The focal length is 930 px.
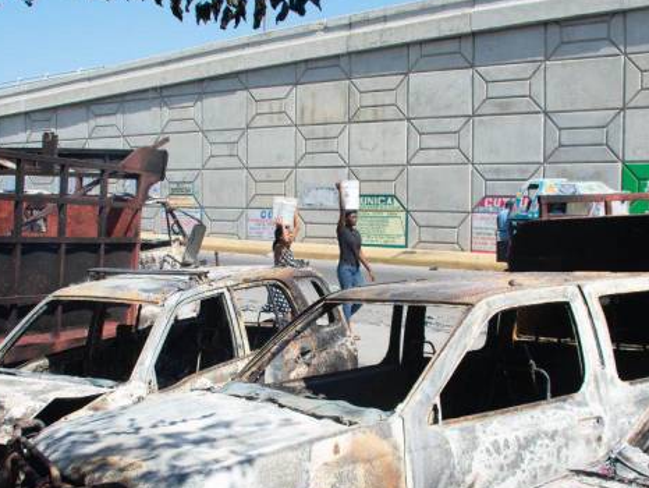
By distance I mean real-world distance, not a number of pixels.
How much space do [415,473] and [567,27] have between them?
2239 cm

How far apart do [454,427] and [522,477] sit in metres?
0.44

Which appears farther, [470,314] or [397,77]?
[397,77]

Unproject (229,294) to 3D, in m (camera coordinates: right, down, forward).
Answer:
(-0.65, 0.35, 6.37)

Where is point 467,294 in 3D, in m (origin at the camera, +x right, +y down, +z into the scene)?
(0.70, 0.25, 4.56)

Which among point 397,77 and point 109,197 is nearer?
point 109,197

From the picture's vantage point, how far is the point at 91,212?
9.72m

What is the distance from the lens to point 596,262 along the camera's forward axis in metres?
7.81

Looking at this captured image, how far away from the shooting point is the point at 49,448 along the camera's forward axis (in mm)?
4068

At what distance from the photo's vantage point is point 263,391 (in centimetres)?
462

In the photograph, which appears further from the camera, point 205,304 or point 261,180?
point 261,180

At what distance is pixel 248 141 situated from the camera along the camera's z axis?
3131 centimetres

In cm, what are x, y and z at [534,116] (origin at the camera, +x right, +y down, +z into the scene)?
(563, -341, 2514)

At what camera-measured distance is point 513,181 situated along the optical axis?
2544 centimetres

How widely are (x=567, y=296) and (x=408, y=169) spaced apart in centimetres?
2315

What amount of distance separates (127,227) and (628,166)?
16.9 metres

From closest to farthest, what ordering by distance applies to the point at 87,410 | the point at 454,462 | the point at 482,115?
the point at 454,462, the point at 87,410, the point at 482,115

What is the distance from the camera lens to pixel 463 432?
13.5ft

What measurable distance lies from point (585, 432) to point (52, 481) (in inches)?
97.6

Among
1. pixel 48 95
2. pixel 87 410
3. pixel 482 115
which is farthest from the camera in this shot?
pixel 48 95

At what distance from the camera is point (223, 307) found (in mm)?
6358

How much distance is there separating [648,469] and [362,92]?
84.8 ft

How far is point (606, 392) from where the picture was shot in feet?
15.2
